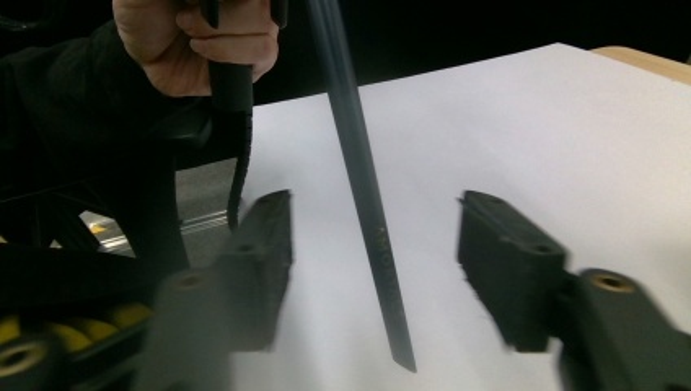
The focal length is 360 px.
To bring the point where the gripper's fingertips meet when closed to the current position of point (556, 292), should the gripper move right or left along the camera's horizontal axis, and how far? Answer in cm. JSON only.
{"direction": "right", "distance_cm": 3.3}

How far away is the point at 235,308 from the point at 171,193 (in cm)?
42.4

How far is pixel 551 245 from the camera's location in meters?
0.070

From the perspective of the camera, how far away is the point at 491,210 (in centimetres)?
8.6

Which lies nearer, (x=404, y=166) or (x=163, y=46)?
(x=163, y=46)

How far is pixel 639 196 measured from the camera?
10.67 inches

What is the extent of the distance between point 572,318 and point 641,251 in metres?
0.230

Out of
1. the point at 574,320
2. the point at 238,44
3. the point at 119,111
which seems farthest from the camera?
the point at 119,111

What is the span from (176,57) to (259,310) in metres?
0.187

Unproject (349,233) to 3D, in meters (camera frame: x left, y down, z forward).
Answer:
(-0.004, 0.032, 0.290)

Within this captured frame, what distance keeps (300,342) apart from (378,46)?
712mm

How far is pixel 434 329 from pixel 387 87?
393 mm

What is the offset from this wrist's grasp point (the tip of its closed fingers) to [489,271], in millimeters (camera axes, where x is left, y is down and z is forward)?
(-25, 12, -30)

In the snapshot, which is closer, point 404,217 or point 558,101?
point 404,217

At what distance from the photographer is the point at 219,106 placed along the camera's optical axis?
0.670 ft

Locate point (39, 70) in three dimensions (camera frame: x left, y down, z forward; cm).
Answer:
(26.1, -10.5, 30.1)

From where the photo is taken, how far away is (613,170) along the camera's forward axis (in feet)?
0.981

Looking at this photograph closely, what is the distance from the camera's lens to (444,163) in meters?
0.345

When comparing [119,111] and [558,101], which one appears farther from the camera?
[558,101]

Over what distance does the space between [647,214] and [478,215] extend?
0.253 m

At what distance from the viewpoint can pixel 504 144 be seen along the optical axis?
1.166 feet

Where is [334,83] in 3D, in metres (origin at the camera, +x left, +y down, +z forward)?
(0.003, -0.028, 0.089)

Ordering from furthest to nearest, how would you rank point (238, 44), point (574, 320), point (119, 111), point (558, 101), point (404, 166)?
1. point (558, 101)
2. point (404, 166)
3. point (119, 111)
4. point (238, 44)
5. point (574, 320)

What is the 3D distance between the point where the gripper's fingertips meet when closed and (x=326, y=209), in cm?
20.8

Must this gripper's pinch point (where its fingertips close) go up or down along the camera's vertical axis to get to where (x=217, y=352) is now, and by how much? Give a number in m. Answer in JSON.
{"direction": "down", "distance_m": 0.017}

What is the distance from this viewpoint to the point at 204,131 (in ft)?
1.295

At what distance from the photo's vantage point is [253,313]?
0.074m
